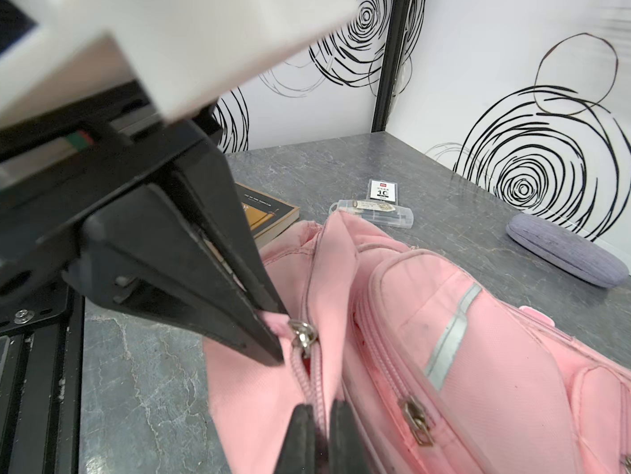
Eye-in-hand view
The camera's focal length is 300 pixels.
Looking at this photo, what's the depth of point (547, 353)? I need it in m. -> It's 0.260m away.
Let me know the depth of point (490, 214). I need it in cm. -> I'd estimate 55.6cm.
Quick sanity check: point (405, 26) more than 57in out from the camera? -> Nope
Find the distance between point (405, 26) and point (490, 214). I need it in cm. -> ~52.9cm
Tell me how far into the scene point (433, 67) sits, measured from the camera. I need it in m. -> Its depth is about 0.744m.
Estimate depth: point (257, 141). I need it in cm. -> The camera is 75.4cm from point (257, 141).
